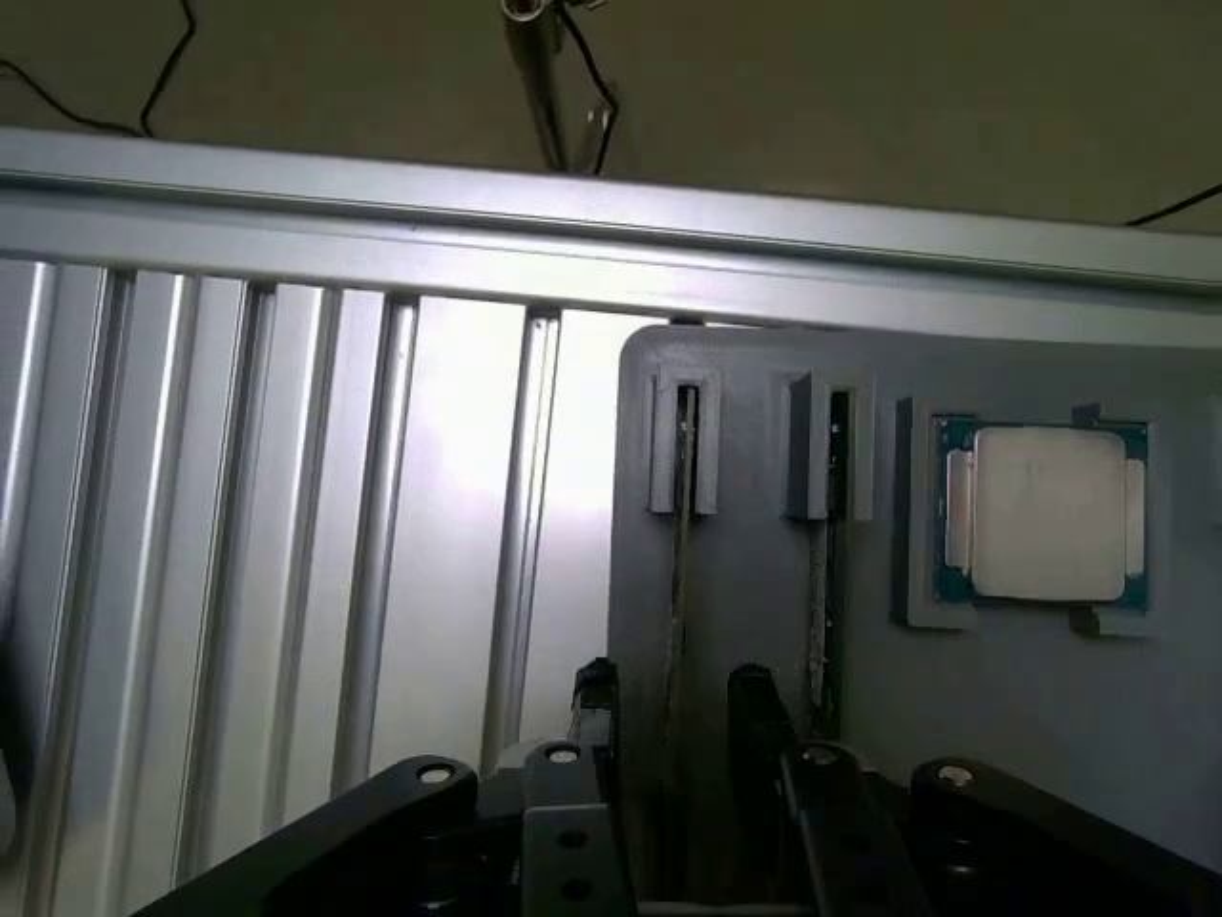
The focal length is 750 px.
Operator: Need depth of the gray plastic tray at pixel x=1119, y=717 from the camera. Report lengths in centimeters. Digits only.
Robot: 19.1
